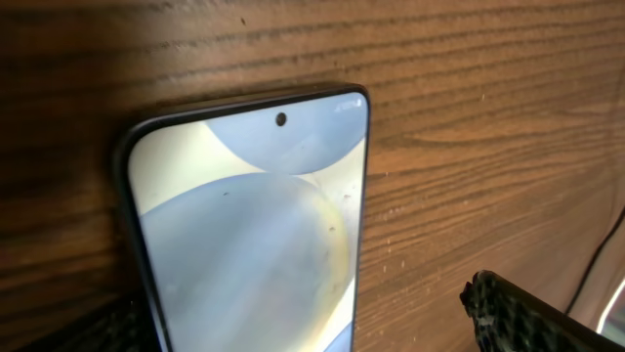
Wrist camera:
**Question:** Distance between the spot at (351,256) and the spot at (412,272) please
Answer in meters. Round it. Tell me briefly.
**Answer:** The Euclidean distance from the spot at (351,256) to the spot at (412,272) measures 0.06 m.

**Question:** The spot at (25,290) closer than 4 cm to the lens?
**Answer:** no

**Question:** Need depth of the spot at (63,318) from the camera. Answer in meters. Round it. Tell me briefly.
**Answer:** The distance between the lens and the spot at (63,318) is 0.08 m.

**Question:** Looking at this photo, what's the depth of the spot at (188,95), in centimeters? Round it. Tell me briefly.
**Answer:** The estimated depth of the spot at (188,95) from the camera is 8 cm.

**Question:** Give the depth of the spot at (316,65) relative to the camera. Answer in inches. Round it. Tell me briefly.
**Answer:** The camera sees the spot at (316,65) at a depth of 4 in.

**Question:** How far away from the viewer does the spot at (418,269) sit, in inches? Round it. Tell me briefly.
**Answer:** In camera coordinates, the spot at (418,269) has a depth of 7 in.

